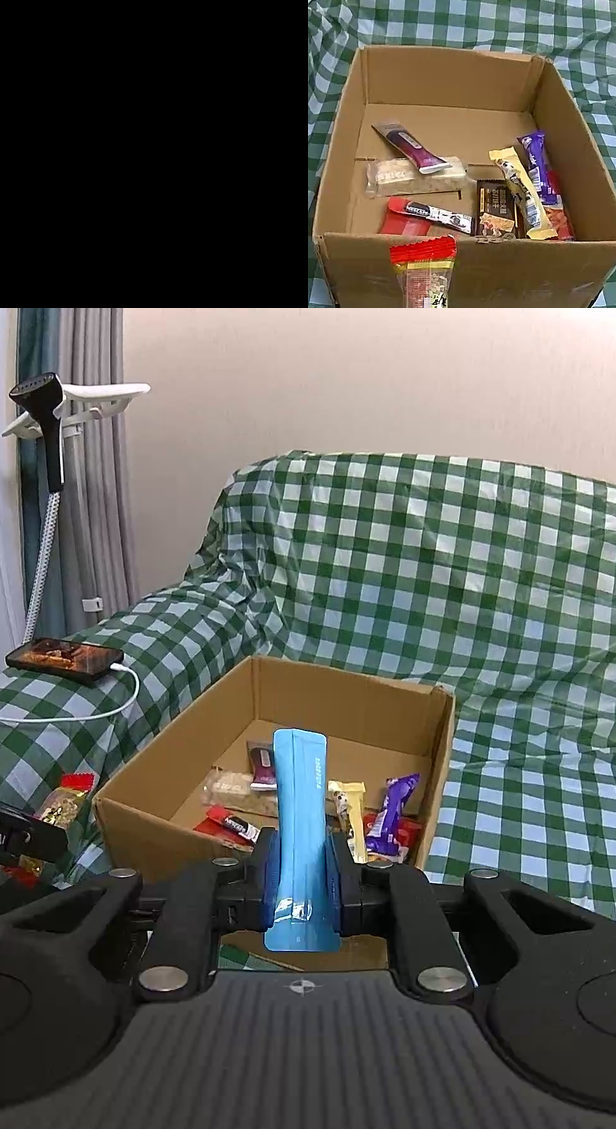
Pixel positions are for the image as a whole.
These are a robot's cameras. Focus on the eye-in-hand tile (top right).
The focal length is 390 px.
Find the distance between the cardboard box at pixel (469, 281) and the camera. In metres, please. 0.319m or so.
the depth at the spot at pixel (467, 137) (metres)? About 0.542m.
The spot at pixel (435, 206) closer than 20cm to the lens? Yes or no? no
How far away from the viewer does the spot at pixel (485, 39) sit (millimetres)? I'd say 739mm.
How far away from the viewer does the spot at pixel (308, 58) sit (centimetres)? 57.5cm.
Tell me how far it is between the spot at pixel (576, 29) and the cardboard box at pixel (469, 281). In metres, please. 0.590m or so.
